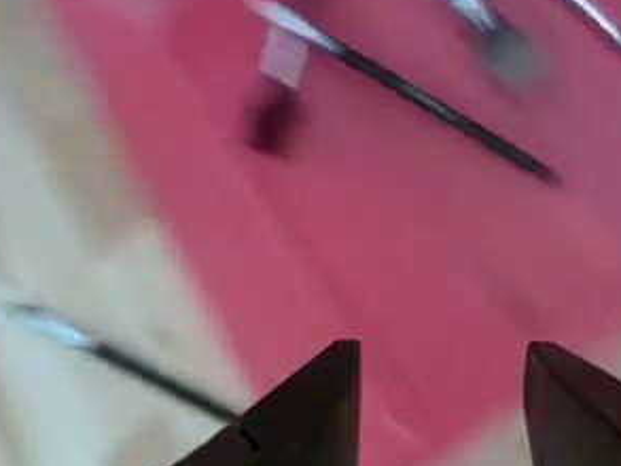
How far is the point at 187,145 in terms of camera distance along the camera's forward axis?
290 mm

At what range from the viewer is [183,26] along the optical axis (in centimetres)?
32.9

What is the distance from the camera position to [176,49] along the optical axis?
328mm

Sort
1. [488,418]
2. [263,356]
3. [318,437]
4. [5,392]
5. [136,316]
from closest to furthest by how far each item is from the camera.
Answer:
1. [318,437]
2. [263,356]
3. [488,418]
4. [136,316]
5. [5,392]

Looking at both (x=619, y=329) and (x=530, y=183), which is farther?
(x=530, y=183)

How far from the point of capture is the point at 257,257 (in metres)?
0.27

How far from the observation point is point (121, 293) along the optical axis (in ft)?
1.04

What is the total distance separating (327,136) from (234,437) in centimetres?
22.0

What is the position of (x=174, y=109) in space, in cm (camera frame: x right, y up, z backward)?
(-5.7, 5.3, -30.3)

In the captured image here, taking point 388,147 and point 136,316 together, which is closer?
point 388,147

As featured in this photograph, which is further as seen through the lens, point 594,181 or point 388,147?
point 388,147

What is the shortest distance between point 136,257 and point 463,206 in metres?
0.15

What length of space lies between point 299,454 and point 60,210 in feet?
0.98

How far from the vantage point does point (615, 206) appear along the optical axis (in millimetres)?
229

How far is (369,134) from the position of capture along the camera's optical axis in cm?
27.5

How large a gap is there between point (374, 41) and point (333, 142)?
0.04 m

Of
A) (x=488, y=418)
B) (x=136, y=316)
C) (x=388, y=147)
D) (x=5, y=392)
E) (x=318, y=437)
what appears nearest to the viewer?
(x=318, y=437)

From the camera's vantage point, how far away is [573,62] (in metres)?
0.24

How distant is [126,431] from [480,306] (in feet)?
0.53

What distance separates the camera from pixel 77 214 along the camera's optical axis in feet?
1.10

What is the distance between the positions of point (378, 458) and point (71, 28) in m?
0.20

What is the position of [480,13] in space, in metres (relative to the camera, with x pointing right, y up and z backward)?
(0.063, 0.081, -0.250)

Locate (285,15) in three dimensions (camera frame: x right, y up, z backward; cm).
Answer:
(-1.0, 9.0, -29.0)
